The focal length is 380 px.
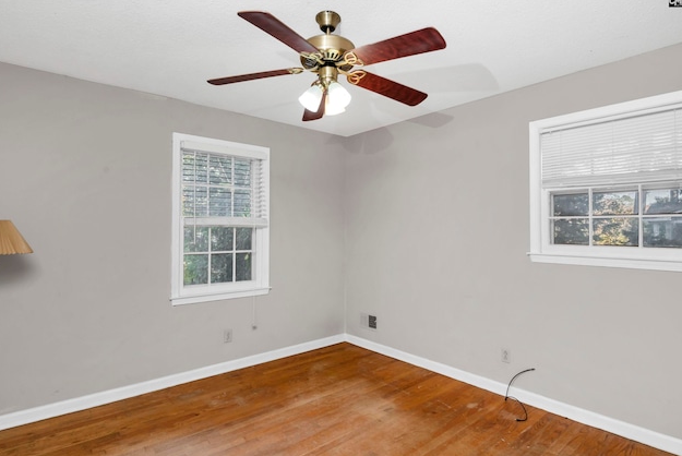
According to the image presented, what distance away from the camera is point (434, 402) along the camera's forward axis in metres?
3.09

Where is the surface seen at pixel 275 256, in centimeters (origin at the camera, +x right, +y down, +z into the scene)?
(-72, 32, 415)

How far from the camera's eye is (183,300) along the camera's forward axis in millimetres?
3479

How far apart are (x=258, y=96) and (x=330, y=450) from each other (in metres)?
2.84

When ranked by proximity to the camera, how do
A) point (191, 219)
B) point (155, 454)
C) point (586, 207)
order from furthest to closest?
point (191, 219)
point (586, 207)
point (155, 454)

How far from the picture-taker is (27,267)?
2782 mm

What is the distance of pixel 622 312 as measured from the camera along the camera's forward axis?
2.61 m

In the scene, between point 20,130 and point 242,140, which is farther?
point 242,140

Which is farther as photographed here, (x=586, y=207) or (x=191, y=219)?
(x=191, y=219)

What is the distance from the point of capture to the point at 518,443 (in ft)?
8.20

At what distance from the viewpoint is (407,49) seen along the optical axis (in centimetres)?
168

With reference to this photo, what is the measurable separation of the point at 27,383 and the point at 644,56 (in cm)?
486

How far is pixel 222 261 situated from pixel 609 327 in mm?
3338

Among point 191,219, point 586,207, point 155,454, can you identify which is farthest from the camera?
point 191,219

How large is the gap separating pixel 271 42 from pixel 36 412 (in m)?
3.10

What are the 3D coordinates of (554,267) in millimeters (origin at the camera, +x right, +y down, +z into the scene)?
(1660, 309, 2942)

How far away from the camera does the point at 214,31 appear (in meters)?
2.28

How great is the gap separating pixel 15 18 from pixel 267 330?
3.14 metres

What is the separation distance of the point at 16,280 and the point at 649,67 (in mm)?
4624

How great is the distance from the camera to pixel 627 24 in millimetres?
2184

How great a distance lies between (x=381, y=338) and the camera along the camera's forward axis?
14.1ft

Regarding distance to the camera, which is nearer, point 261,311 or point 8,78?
point 8,78

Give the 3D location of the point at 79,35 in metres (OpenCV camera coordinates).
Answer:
(-1.61, -1.18, 2.34)
